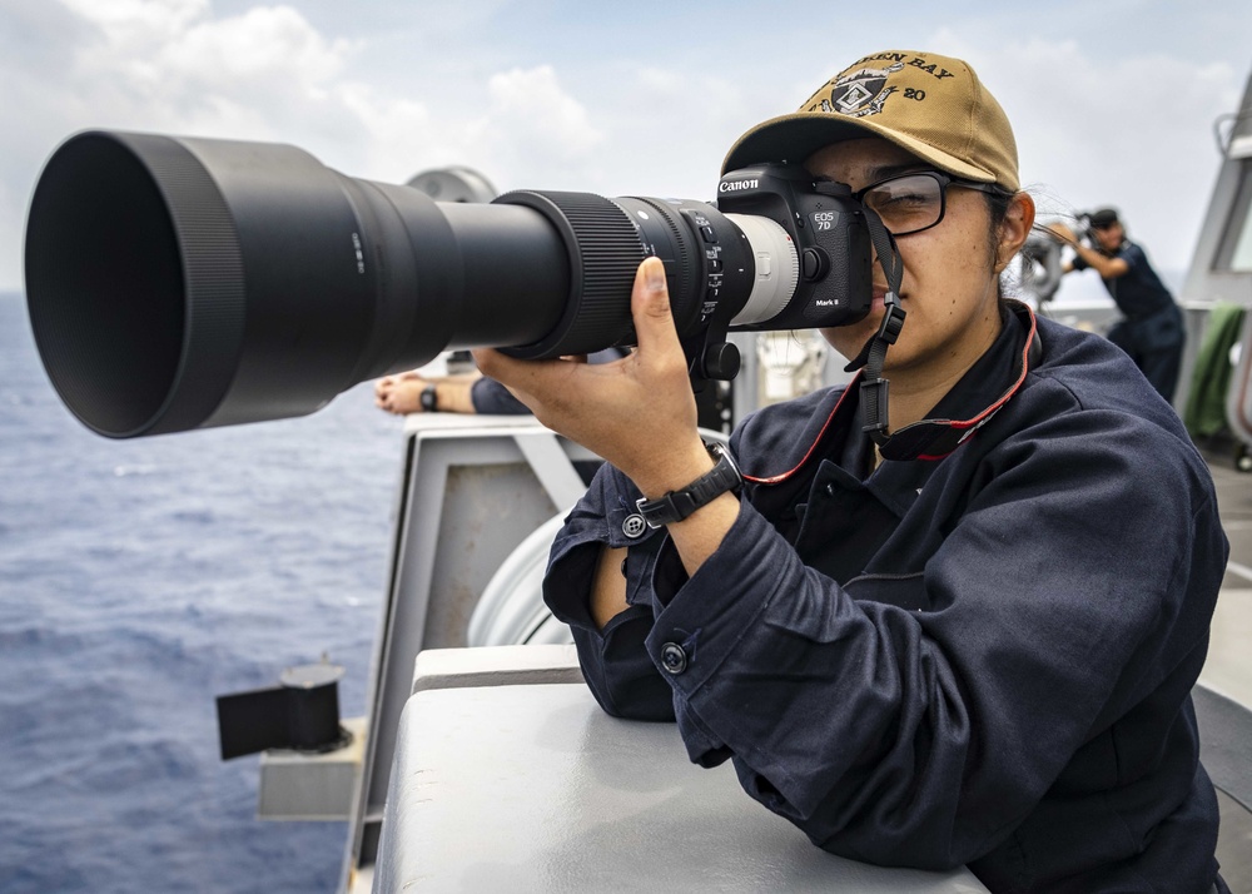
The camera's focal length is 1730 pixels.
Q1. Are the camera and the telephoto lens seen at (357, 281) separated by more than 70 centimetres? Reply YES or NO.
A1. YES.

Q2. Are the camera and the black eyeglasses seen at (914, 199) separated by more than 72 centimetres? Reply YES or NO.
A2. YES.

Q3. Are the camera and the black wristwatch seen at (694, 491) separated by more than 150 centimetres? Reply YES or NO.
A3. NO.

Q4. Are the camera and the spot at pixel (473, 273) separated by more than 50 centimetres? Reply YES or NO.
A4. YES.

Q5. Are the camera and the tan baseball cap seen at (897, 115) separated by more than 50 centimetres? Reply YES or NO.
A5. YES.

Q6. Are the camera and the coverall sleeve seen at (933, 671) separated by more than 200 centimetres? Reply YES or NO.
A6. NO.

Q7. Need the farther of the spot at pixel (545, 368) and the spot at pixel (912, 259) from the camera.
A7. The spot at pixel (912, 259).

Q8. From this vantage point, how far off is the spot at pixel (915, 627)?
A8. Roughly 104.4 centimetres.

